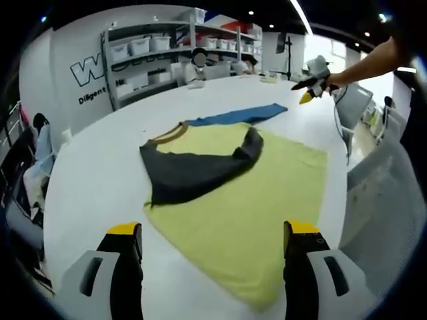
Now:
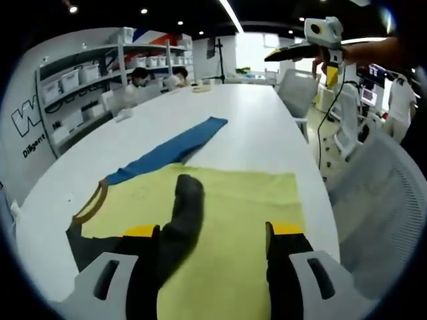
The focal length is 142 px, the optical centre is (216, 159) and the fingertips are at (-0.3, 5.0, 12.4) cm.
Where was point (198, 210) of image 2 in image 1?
[258, 150]
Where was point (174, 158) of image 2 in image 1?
[245, 119]
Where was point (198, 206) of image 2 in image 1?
[258, 148]
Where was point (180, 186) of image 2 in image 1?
[249, 133]
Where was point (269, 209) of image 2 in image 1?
[303, 165]
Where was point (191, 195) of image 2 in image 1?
[256, 140]
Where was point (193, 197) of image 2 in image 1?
[257, 142]
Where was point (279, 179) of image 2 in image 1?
[315, 152]
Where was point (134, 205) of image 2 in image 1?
[210, 139]
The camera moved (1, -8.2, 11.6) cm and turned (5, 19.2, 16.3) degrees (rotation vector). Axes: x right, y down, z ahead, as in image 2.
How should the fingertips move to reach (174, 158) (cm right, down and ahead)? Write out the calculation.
In image 1: (245, 119)
Lens distortion: too large to triangulate
Depth by eye: about 31.3 cm
Right of the camera: about -9.5 cm
Down from the camera: about -0.3 cm
From the fingertips = (right, down, depth) - fingertips = (-9.5, -0.3, 31.3) - (-0.3, 5.0, 12.4) = (-9.2, -5.3, 18.9) cm
Between the fingers? no
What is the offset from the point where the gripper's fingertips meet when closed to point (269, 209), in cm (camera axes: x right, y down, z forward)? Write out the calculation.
In image 1: (303, 165)
Lens distortion: too large to triangulate
Depth by eye: about 20.2 cm
Right of the camera: about 8.4 cm
Down from the camera: about 7.9 cm
From the fingertips = (right, down, depth) - fingertips = (8.4, 7.9, 20.2) - (-0.3, 5.0, 12.4) = (8.7, 2.9, 7.8) cm
Between the fingers? no
